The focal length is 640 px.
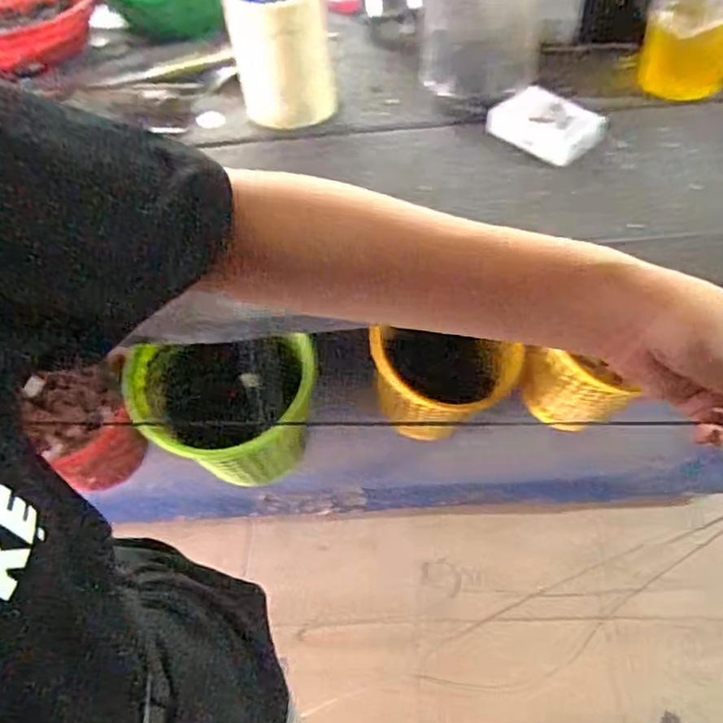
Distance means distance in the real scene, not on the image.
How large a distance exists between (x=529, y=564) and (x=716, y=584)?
17.22 inches

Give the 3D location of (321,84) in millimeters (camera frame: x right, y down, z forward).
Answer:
(-40, -286, 721)

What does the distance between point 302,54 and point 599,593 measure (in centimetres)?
130.3

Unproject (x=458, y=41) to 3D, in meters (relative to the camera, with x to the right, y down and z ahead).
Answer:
(0.109, -0.350, 0.760)

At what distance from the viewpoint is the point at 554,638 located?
1.402 meters

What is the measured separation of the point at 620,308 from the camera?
0.973 feet

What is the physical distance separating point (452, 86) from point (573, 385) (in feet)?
1.331

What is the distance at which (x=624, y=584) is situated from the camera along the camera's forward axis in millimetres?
1456

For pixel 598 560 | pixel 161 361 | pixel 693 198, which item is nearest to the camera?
pixel 693 198

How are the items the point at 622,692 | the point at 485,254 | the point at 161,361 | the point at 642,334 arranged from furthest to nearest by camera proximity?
the point at 622,692, the point at 161,361, the point at 485,254, the point at 642,334

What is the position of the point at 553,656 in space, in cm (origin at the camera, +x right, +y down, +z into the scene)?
(44.1, 67.8, 137.8)

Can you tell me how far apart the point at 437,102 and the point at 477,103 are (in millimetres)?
48

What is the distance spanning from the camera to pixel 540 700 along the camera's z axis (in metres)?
1.324

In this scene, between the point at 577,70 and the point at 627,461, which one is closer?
the point at 577,70

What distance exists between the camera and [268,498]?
1.446m

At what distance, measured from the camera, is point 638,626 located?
1.394 meters

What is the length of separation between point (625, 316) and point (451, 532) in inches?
55.23

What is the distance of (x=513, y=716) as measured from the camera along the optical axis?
1.309 m

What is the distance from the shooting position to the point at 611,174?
65.2 centimetres

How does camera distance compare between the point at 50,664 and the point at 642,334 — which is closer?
the point at 642,334

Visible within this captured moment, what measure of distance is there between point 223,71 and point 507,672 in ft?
4.208

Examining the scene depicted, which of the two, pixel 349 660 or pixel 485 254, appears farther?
pixel 349 660

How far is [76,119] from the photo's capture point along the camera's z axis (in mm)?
308
